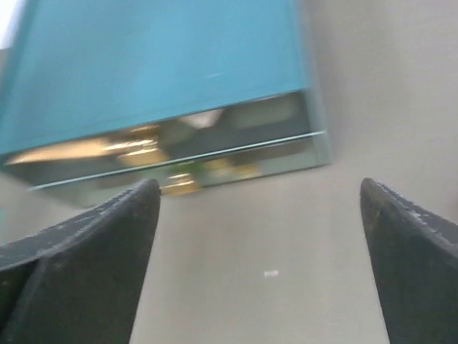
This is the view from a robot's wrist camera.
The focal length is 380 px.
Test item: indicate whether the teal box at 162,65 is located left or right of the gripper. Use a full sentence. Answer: To line up with the teal box at 162,65, the gripper must shift left.
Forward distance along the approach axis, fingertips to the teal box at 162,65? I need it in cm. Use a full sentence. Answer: The approach-axis offset between the TCP and the teal box at 162,65 is 20 cm.
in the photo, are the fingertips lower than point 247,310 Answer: No.
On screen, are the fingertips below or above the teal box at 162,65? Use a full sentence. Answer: The fingertips appear below the teal box at 162,65 in the picture.
